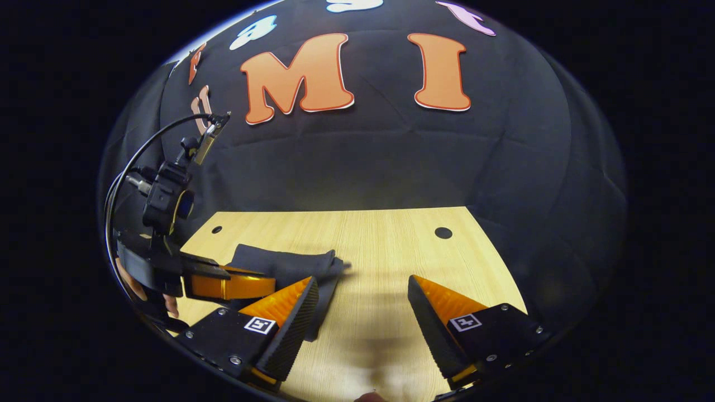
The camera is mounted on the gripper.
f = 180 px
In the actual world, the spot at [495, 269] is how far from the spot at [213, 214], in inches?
51.2 inches

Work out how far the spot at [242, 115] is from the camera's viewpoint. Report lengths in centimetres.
43.7 centimetres

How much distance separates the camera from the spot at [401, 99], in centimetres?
37.9 centimetres

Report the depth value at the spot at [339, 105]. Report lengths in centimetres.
40.8 centimetres

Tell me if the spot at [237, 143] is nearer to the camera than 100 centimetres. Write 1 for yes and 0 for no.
1

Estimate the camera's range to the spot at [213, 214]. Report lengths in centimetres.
80.2 centimetres

